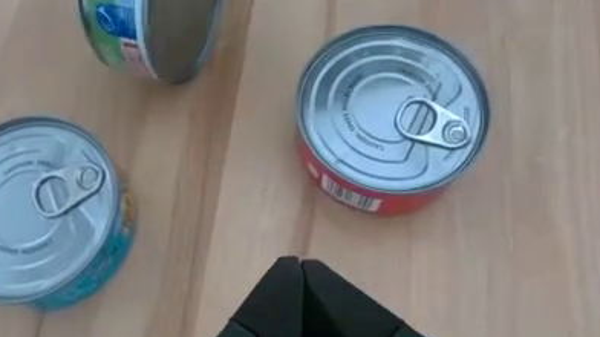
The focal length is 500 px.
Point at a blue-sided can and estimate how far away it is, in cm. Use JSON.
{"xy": [35, 213], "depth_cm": 21.5}
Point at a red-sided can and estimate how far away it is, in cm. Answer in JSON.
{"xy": [394, 114], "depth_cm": 22.3}
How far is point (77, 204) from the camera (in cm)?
21.5
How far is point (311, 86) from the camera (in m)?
0.23
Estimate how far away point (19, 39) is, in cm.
28.5
